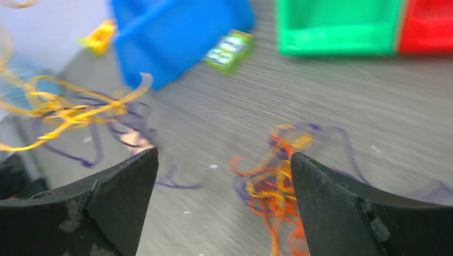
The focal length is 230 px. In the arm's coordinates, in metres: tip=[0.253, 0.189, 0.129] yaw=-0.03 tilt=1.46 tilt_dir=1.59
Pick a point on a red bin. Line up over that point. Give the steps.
Red bin: at (427, 33)
Spot straight below the gripper: (269, 200)
Offset right in the image ≈ 0.172 m
Offset up in the image ≈ 0.120 m
Image right, in the arm's axes = (cos(yaw), sin(yaw)) = (cos(-0.03), sin(-0.03)) = (1.000, -0.030)
Image up, in the arm's axes = (-sin(yaw), cos(yaw)) = (0.030, 1.000)
Move = offset right × image right + offset up × image up = 0.172 × (1.000, -0.030) + 0.120 × (0.030, 1.000) = (0.176, 0.115) m
Goal = tip + move = (0.253, 0.189) + (0.176, 0.115) = (0.429, 0.304) m
Length of the move = √(0.176² + 0.115²) = 0.210 m
Lined up before the move (within 0.02 m)? 0.210 ≥ 0.02, so no
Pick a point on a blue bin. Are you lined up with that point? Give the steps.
Blue bin: at (169, 34)
Spot straight below the gripper: (269, 200)
Offset right in the image ≈ -0.103 m
Offset up in the image ≈ 0.226 m
Image right, in the arm's axes = (cos(yaw), sin(yaw)) = (cos(-0.03), sin(-0.03)) = (1.000, -0.030)
Image up, in the arm's axes = (-sin(yaw), cos(yaw)) = (0.030, 1.000)
Move = offset right × image right + offset up × image up = -0.103 × (1.000, -0.030) + 0.226 × (0.030, 1.000) = (-0.096, 0.229) m
Goal = tip + move = (0.253, 0.189) + (-0.096, 0.229) = (0.157, 0.418) m
Length of the move = √((-0.096)² + 0.229²) = 0.248 m
Lined up (within 0.02 m)? 0.248 ≥ 0.02, so no
